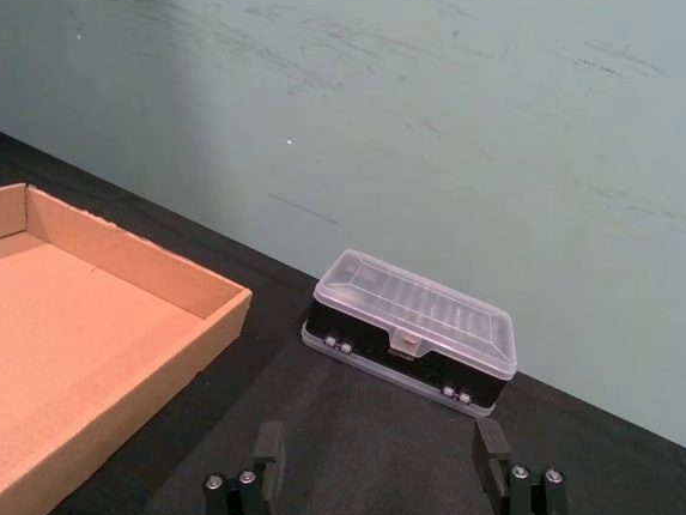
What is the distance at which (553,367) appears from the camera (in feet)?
2.219

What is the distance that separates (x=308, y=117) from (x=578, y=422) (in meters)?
0.513

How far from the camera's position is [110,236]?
0.346 m

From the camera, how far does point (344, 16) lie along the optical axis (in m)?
0.622

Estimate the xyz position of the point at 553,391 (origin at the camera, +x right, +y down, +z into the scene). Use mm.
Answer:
(185, 118, 409)

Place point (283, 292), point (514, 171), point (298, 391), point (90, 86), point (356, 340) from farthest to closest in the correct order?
point (90, 86) > point (514, 171) > point (283, 292) > point (356, 340) > point (298, 391)

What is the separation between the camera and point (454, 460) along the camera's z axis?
0.983ft

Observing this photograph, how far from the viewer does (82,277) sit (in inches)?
13.53

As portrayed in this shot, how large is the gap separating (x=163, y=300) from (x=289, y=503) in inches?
7.11

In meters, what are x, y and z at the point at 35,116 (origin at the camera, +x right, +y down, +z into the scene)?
(-0.562, -0.257, 0.862)

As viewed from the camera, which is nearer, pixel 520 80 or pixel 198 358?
pixel 198 358

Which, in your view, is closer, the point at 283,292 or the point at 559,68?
the point at 283,292

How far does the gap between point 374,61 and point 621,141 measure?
322mm

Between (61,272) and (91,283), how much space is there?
0.91 inches

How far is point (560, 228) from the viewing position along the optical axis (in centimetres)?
61.2

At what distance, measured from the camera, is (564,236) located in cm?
61.4

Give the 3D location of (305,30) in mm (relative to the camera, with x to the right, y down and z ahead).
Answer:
(-50, -308, 646)

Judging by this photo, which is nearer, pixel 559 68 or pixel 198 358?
pixel 198 358

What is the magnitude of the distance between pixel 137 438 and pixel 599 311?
0.595 metres

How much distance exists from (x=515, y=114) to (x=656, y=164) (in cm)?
17.3

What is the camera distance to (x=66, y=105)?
82.8 cm

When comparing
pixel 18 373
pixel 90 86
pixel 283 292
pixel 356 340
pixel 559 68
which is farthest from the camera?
pixel 90 86

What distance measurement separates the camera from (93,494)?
8.26 inches
